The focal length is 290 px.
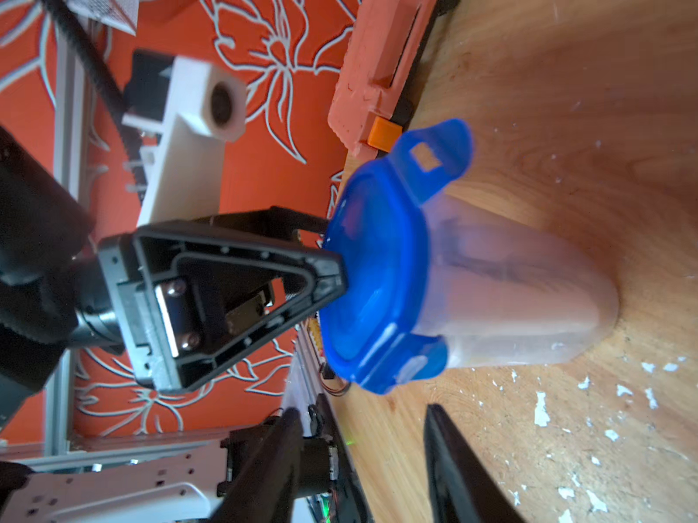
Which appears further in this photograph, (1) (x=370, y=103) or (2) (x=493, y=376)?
(1) (x=370, y=103)

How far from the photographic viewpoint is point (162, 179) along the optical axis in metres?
0.14

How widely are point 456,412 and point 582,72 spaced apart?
0.25 meters

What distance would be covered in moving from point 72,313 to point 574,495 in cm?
30.9

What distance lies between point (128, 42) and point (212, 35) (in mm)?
121

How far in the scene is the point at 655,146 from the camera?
5.73 inches

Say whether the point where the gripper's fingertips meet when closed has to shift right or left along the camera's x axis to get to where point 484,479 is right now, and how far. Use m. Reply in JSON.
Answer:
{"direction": "right", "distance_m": 0.024}

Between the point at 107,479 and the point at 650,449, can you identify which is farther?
the point at 107,479

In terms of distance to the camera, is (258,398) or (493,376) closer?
(493,376)

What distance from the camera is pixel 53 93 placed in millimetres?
449

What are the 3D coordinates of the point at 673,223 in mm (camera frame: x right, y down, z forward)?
(161, -18, 136)

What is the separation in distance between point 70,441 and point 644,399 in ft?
2.77

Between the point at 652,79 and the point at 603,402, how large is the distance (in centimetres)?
16.7

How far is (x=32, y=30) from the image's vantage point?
42.1 centimetres

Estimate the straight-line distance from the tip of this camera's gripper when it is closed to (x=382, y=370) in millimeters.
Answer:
16

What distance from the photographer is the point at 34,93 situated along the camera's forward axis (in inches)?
17.41

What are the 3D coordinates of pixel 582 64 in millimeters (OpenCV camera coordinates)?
(157, -123, 185)

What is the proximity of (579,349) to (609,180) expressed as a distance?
0.09m

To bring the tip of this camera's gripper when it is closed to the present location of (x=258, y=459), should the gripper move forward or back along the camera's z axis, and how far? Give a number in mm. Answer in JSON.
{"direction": "back", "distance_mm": 21}

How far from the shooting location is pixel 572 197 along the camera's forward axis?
18.1 cm

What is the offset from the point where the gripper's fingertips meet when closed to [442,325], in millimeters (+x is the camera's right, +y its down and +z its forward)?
(26, -28, 3)

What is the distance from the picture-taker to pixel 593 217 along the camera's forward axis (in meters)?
0.17

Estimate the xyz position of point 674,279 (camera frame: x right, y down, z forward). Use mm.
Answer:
(158, 8, 133)

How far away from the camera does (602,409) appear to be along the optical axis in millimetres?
152

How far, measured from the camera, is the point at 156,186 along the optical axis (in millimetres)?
140

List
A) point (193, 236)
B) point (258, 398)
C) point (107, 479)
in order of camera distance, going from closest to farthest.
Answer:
point (193, 236), point (107, 479), point (258, 398)

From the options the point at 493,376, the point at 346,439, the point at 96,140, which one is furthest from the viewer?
the point at 96,140
